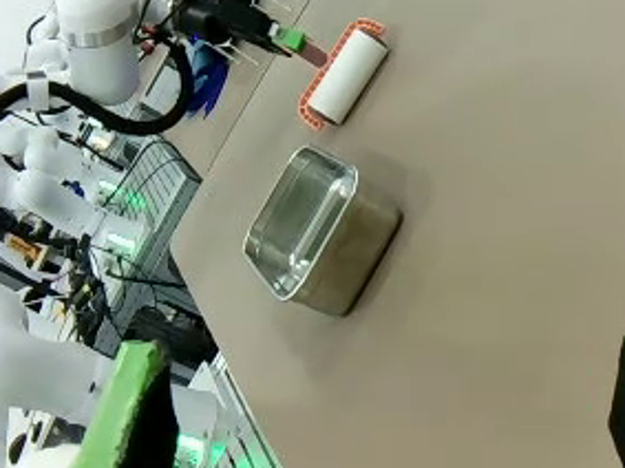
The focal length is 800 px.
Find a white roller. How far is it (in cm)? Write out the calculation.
Pixel: (339, 89)
Edge pixels: (322, 116), (373, 36)
Apparent span = √((373 - 322)² + (116 - 36)²) = 95 px
Physical span ≈ 10.5 cm
Distance = focal length × physical span / apparent span = 800 × 10.5 / 95 = 88.4 cm
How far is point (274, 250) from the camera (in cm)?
78.9
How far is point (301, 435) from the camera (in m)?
0.616
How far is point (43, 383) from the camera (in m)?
0.942
